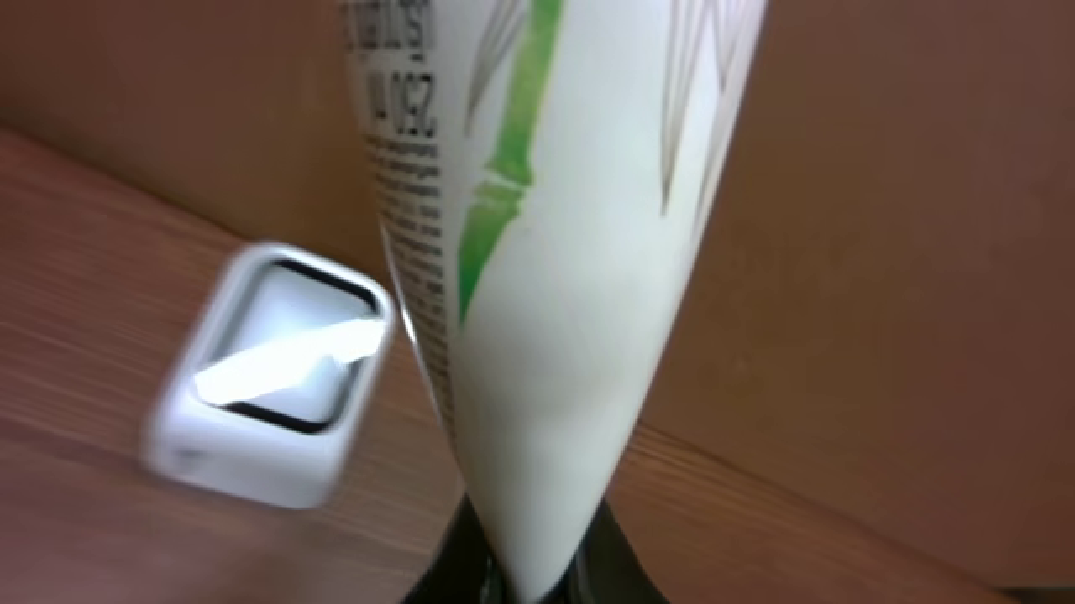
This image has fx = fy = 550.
Prompt: To carry something from the white tube over to the white barcode scanner, which direction in the camera image does the arm travel, left or right?
Response: left

Prompt: From the camera, which is not to the left of the other, the white barcode scanner or the white tube?
Response: the white tube

Prompt: Suppose the white barcode scanner and the white tube were shifted, keeping their distances from the camera, so it looked straight through both. Which would be in front, the white tube or the white barcode scanner?
Response: the white tube

Prompt: Cropping in from just one edge, from which edge, bottom or top, would the white barcode scanner survive longer than the white tube?
Response: top

